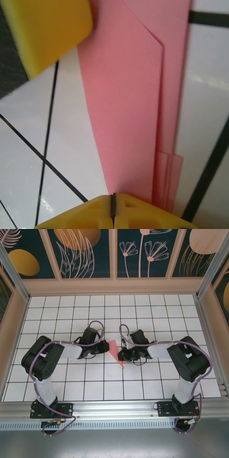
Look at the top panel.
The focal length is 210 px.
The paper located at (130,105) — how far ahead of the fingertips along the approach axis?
0.7in from the fingertips.
